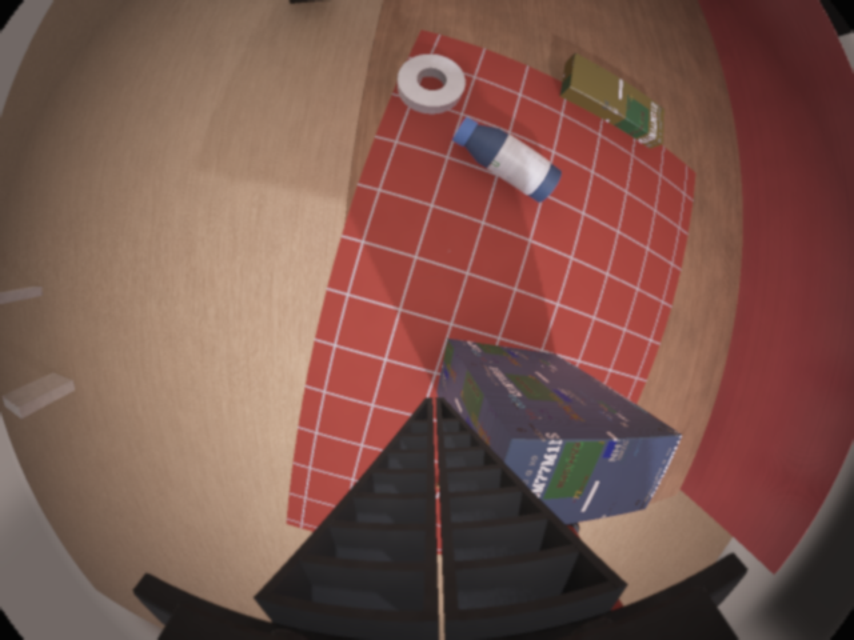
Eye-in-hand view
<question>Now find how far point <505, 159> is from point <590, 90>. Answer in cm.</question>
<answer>16.7</answer>
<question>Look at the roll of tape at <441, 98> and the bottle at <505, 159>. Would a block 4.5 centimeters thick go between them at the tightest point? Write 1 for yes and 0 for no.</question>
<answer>0</answer>
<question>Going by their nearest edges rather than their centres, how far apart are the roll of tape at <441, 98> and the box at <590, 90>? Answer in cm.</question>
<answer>12.4</answer>
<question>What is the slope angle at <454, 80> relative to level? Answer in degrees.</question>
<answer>1</answer>
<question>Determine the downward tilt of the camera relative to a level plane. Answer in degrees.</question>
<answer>78</answer>
